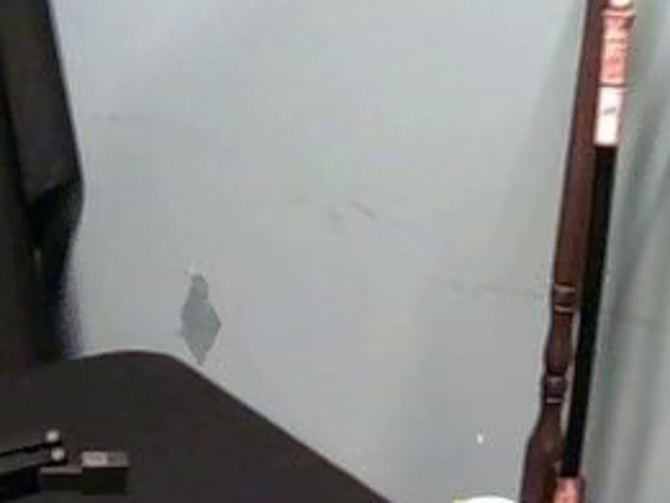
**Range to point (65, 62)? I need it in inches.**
37.6 inches

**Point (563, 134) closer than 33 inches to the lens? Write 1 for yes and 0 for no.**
1

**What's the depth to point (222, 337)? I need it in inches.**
31.2 inches

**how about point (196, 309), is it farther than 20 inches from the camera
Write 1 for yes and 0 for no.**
1

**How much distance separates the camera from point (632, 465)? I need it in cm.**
46.1 centimetres

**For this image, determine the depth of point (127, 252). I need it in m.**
0.916 metres

